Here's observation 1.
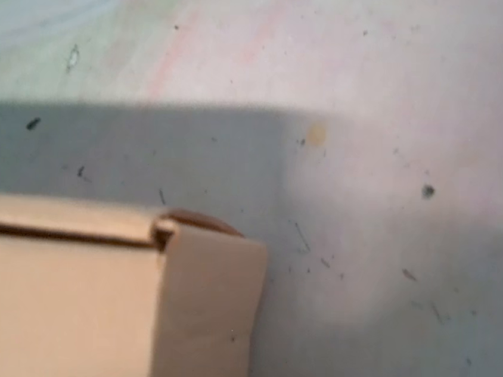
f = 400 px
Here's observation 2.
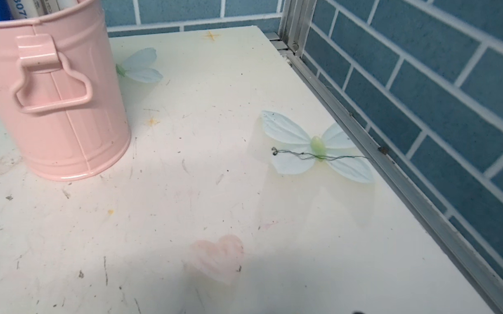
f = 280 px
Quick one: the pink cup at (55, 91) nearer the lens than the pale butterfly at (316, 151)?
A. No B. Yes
B
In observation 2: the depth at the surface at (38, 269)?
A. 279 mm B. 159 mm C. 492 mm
B
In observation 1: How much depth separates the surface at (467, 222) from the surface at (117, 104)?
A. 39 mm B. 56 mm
A
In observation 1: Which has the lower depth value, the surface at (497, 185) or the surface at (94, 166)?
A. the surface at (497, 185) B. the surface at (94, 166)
A
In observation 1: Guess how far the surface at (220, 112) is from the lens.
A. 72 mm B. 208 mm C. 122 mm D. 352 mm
C
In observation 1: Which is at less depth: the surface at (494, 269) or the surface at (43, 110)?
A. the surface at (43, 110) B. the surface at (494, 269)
B
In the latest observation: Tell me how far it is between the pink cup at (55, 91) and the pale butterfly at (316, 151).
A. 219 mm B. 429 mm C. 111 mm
A
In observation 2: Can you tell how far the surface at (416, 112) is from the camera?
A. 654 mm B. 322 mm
B
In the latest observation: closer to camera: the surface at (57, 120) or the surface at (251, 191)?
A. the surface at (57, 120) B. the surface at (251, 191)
A
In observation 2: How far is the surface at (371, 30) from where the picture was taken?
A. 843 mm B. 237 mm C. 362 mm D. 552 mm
C
